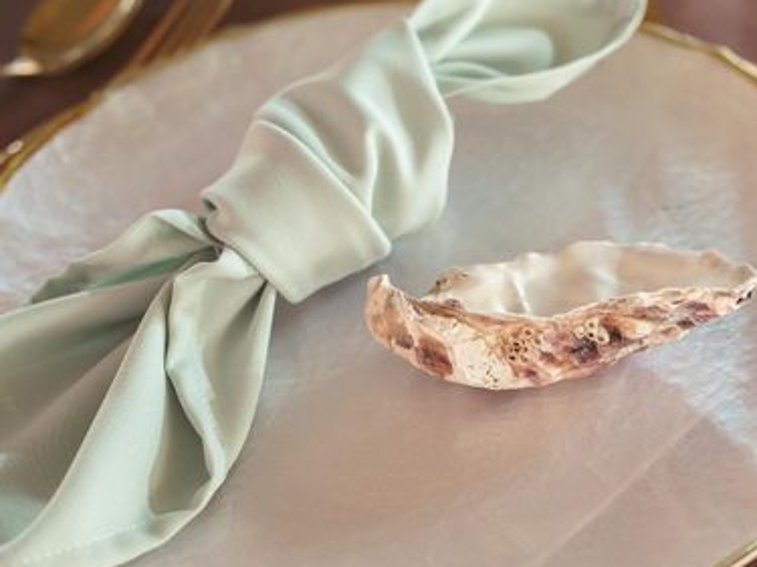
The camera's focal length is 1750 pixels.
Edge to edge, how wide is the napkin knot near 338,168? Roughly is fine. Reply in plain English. It measures about 6 centimetres.
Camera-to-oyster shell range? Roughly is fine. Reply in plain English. Maybe 49 centimetres.
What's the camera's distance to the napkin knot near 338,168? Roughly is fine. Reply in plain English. Its depth is about 51 centimetres.
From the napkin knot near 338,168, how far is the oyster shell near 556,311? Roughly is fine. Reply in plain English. About 8 centimetres, straight-line.
